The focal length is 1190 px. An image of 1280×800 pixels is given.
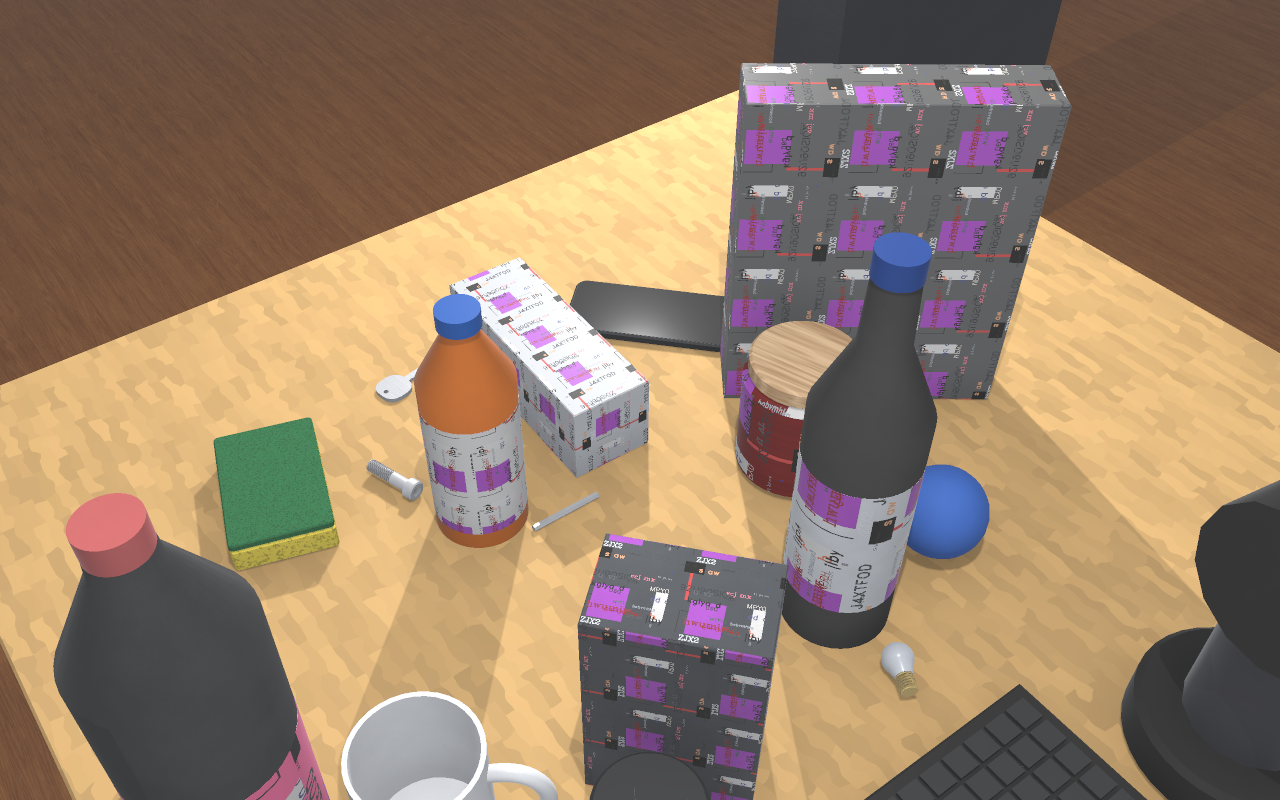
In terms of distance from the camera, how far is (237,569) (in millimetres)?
836

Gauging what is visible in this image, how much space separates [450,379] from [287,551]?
0.194 metres

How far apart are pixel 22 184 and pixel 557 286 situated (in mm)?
2083

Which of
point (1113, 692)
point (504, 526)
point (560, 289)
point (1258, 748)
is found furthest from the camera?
point (560, 289)

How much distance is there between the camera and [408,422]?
0.948 meters

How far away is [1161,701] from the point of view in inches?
28.65

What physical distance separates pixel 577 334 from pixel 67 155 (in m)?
2.277

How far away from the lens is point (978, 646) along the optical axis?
31.40 inches

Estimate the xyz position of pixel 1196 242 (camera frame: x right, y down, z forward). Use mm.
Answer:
(1183, -335, 2530)

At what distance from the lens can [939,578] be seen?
2.752ft

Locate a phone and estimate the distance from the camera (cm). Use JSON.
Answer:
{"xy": [651, 315], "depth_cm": 103.4}

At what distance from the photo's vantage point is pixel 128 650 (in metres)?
0.478

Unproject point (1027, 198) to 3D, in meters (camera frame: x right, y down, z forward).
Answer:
(0.273, -0.142, 0.837)

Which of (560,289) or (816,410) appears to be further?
(560,289)

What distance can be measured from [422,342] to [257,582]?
27.0 centimetres

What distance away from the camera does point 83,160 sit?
272.8 centimetres

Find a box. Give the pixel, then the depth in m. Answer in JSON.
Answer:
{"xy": [679, 659], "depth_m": 0.612}

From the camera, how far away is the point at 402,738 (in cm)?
68.3

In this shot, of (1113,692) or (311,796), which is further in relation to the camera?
(1113,692)
